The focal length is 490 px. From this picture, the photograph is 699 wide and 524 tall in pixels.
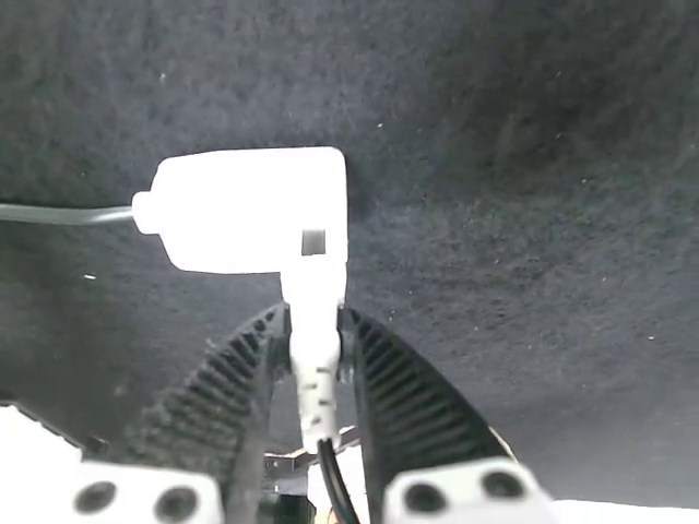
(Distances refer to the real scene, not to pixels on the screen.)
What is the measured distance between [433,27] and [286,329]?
7.8 centimetres

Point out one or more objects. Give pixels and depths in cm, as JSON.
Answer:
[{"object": "white socket", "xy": [251, 210], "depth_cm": 13.0}, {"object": "white plug", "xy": [314, 311], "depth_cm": 12.1}]

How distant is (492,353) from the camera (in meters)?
0.201

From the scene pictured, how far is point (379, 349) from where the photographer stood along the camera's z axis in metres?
0.113

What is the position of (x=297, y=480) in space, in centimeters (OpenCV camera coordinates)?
(-2.7, 13.2, 29.0)

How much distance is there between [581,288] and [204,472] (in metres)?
0.143

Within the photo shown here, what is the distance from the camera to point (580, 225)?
15.1cm

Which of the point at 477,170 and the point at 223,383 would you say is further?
the point at 477,170

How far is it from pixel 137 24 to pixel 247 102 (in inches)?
1.10

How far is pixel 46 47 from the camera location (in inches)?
4.35

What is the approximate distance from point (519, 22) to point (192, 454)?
108 mm

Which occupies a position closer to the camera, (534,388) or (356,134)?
(356,134)

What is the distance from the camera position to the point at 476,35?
0.361 ft

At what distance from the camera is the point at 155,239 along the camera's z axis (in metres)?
0.153

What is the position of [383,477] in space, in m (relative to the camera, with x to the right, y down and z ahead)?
(0.006, 0.036, 0.080)

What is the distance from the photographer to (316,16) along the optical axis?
4.21 inches

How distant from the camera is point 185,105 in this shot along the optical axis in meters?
0.121

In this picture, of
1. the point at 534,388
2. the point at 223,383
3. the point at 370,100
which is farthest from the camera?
the point at 534,388
